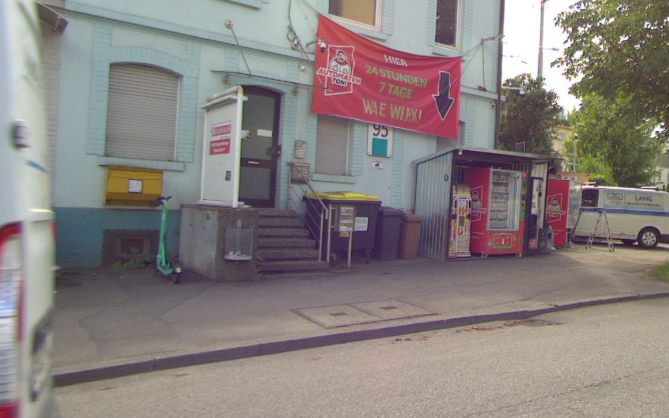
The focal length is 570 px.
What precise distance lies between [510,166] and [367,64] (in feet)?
14.1

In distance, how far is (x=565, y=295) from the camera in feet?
28.4

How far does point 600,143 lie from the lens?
117ft

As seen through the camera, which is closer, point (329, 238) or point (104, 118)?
point (104, 118)

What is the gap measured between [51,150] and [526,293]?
26.8 ft

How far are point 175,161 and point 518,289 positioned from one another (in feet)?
26.4

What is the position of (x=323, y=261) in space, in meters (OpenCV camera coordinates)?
(-0.16, 0.91, 10.32)

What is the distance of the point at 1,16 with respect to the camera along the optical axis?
1764mm

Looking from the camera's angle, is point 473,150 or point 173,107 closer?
point 173,107

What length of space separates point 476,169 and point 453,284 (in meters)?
4.35

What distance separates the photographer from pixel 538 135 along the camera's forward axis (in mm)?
22021

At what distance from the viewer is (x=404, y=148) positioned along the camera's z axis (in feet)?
42.2

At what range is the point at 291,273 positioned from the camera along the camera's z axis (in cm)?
940

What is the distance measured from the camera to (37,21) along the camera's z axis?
1803 mm

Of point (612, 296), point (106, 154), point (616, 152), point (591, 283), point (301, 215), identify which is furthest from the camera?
point (616, 152)

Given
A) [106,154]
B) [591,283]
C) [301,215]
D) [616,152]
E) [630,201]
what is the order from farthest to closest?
[616,152], [630,201], [301,215], [591,283], [106,154]

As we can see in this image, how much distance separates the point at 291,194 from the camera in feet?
37.7

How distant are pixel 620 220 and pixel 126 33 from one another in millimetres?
19150

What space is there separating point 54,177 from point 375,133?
1086 centimetres

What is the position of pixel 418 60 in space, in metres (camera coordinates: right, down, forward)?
(1.96, -3.29, 12.84)

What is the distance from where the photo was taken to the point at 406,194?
12959 mm

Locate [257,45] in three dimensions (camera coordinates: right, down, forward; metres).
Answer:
(-1.44, -3.00, 10.86)

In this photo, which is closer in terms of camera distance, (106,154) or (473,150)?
(106,154)
